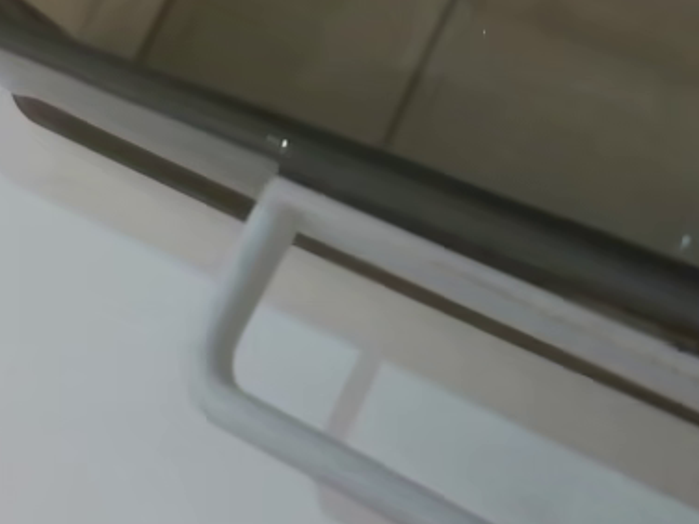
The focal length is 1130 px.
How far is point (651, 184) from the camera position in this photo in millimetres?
214

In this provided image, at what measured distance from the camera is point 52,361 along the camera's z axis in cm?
24.2

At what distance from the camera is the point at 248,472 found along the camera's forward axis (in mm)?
223

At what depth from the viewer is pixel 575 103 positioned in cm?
22.2

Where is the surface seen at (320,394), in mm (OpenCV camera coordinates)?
(-6, 26, 222)

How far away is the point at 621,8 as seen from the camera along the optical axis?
22.3 cm

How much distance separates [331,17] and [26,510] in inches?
4.77

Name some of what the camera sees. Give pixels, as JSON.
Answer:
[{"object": "handle", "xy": [242, 372]}]

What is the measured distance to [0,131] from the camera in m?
0.259

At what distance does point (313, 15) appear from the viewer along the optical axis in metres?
0.243

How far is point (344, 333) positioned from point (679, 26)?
88mm

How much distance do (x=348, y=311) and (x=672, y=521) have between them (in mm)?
70

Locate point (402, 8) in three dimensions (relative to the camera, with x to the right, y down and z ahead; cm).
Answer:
(1.1, -5.4, 23.8)

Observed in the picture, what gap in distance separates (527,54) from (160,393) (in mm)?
101

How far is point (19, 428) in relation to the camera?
24.1cm
